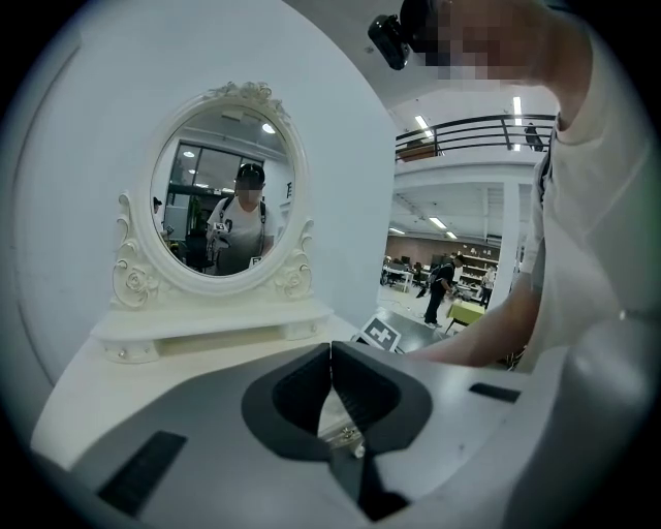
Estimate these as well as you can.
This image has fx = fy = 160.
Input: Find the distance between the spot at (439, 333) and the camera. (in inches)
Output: 85.7 inches
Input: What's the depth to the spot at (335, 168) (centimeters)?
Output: 60.9 centimeters
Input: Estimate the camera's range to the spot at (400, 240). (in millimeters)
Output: 5189 millimeters
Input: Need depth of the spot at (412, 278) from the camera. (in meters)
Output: 5.107 meters
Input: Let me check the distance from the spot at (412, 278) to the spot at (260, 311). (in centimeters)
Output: 562.1 centimeters
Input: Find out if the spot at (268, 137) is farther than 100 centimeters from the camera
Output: No
